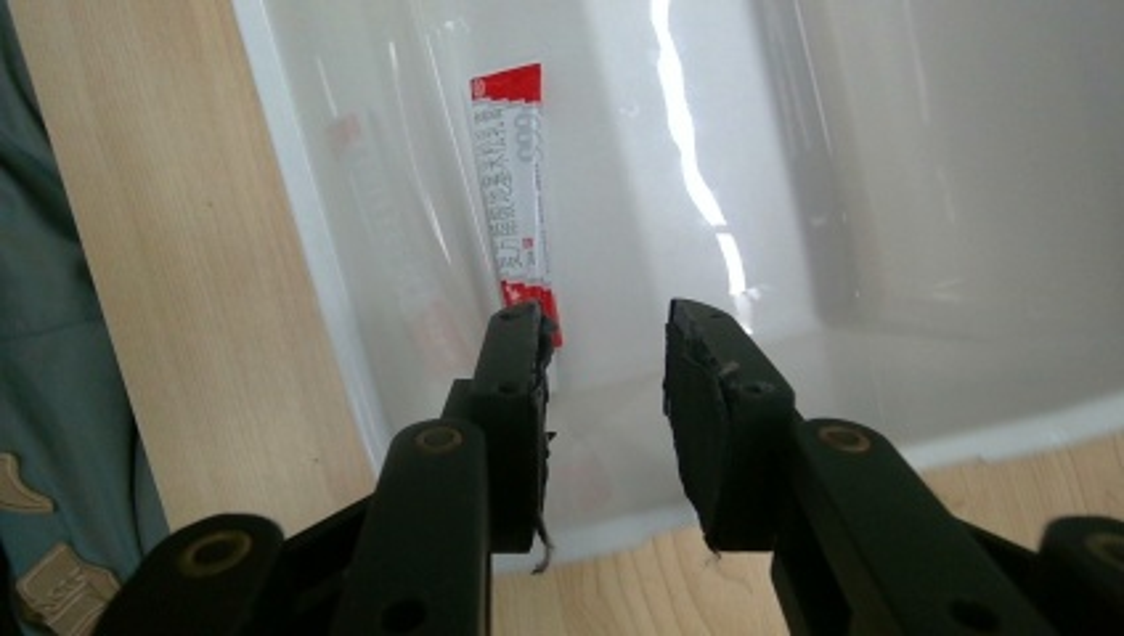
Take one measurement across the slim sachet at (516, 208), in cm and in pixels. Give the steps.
Actual size ≈ 2.5 cm
Endpoints: (484, 211), (542, 206)
Apparent size = √((542 - 484)² + (211 - 206)²) = 58 px
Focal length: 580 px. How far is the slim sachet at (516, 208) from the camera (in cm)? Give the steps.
Depth = focal length · actual size / apparent size = 580 · 2.5 / 58 = 25.0 cm
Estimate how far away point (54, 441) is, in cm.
31.3
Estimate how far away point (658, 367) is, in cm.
24.9
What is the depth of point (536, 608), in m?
0.262
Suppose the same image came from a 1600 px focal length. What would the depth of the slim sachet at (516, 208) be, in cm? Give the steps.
Depth = focal length · actual size / apparent size = 1600 · 2.5 / 58 = 69.0 cm
